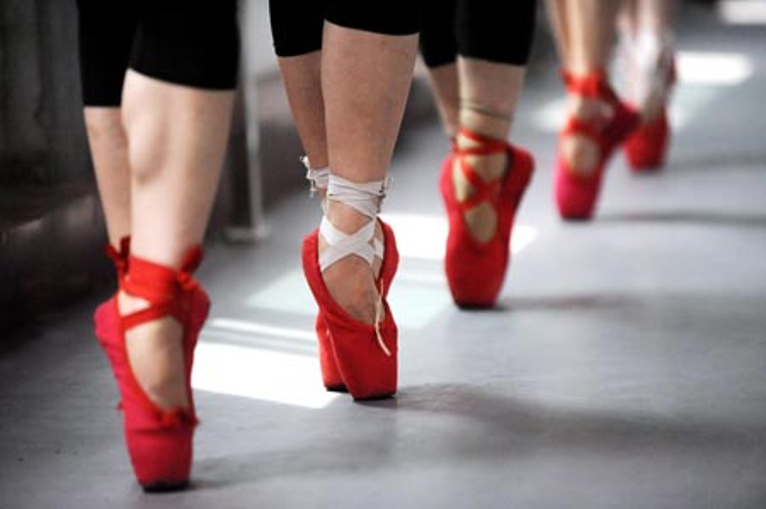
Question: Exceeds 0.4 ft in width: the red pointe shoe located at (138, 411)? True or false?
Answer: False.

